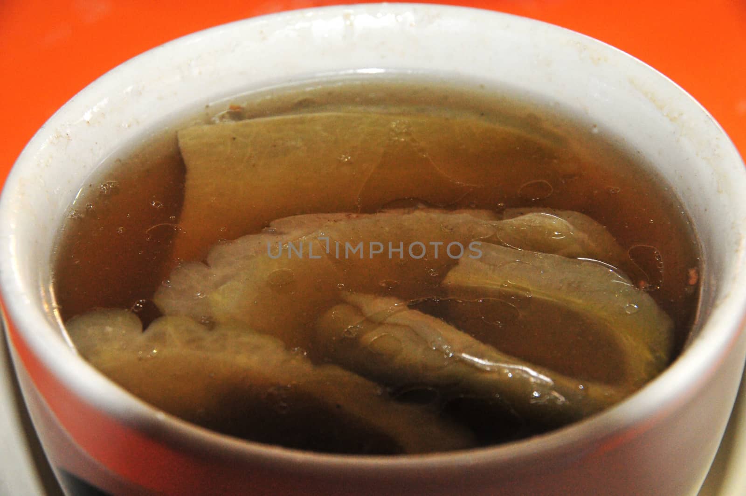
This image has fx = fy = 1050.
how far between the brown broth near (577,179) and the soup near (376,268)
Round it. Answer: Roughly 0.04 meters.
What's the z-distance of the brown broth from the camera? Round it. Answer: Roughly 0.16 meters.
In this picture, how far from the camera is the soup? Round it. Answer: Roughly 0.14 meters.
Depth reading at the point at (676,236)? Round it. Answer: Roughly 0.15 meters.
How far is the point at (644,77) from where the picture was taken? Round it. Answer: Roughly 0.15 meters.
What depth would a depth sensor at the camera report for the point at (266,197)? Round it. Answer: Roughly 0.16 meters.
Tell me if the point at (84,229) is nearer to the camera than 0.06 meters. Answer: No.
